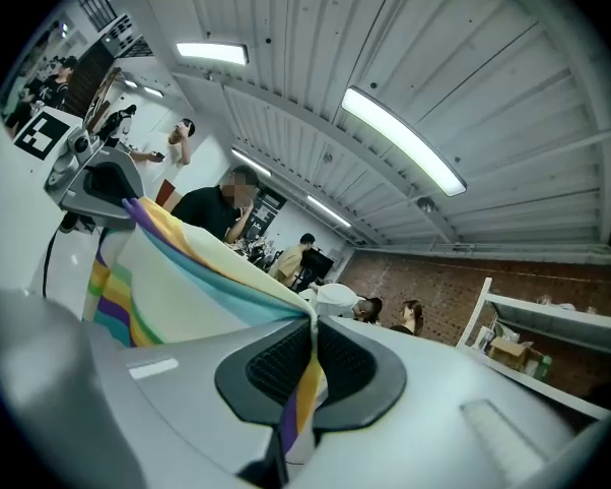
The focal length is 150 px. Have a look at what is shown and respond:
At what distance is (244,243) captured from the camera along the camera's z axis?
2887mm

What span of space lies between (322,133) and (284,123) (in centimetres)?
88.3

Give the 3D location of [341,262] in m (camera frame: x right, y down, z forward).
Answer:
(1.116, 0.572, 4.636)

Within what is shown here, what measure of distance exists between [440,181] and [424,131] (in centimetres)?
49.3

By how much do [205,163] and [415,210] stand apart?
4435 millimetres

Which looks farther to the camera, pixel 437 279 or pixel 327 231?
pixel 327 231

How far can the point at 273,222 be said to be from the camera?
447.9 cm

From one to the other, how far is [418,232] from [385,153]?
1.72 metres

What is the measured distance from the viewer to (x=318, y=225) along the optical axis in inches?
179.94

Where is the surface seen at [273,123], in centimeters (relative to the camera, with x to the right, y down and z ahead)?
(-55.1, -197.5, 209.3)

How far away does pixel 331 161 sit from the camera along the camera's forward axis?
2.23m

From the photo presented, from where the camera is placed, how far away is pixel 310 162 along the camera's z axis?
2636 mm

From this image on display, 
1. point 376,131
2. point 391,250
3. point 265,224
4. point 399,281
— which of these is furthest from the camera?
point 265,224

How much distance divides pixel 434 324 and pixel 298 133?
129.95 inches

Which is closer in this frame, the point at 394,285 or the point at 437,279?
the point at 437,279

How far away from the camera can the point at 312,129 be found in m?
1.56

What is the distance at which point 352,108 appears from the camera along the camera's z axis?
872 millimetres

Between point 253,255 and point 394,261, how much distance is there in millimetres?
2775

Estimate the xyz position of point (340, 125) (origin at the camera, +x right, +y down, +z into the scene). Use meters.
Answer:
(0.394, -1.395, 1.484)

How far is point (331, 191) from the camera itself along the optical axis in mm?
3229

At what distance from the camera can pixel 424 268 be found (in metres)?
2.10

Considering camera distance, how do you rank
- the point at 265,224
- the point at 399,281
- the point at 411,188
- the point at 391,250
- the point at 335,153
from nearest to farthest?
the point at 411,188
the point at 335,153
the point at 399,281
the point at 391,250
the point at 265,224

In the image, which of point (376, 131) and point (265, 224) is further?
point (265, 224)
